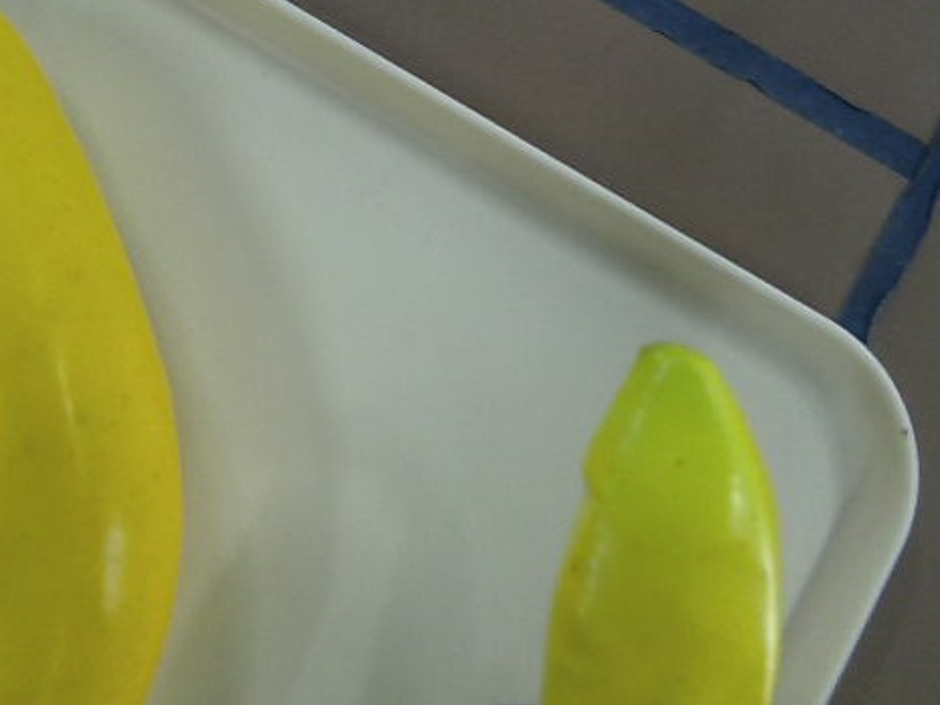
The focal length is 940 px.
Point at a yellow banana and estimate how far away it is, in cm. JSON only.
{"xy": [663, 627], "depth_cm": 12.1}
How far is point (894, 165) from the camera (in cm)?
22.6
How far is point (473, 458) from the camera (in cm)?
20.7
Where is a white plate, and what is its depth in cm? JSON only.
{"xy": [402, 306], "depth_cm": 21.2}
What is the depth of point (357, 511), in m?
0.20
